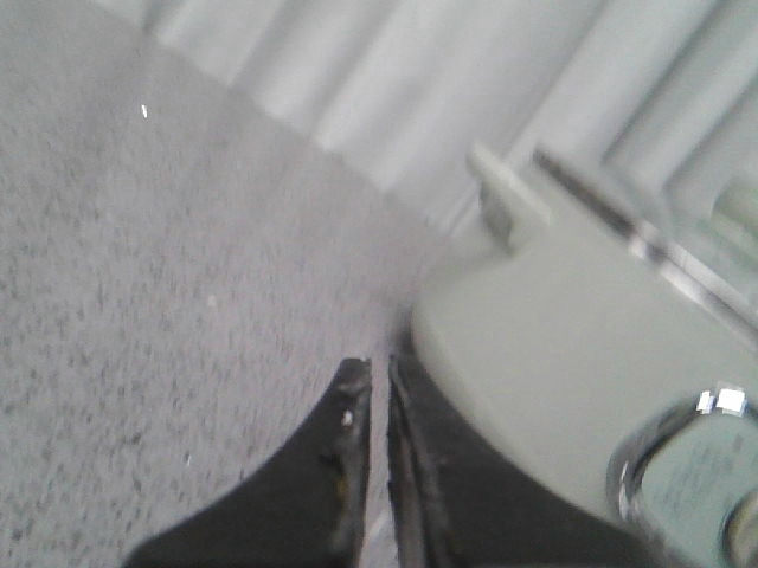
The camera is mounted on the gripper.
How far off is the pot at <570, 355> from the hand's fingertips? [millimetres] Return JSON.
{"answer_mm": 168}
